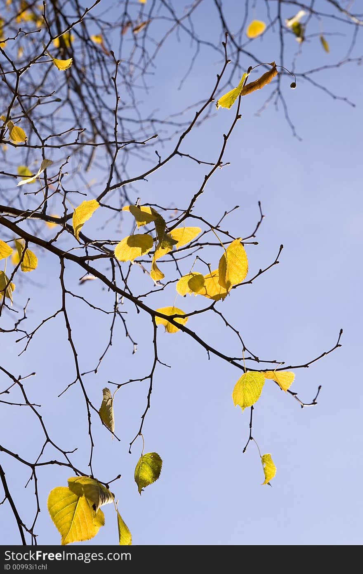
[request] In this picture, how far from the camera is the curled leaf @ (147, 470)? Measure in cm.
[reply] Its depth is about 80.1 centimeters.
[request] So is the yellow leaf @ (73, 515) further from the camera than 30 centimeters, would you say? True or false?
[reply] true
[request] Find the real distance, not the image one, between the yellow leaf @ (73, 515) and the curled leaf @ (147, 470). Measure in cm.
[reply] About 10.8 centimeters.
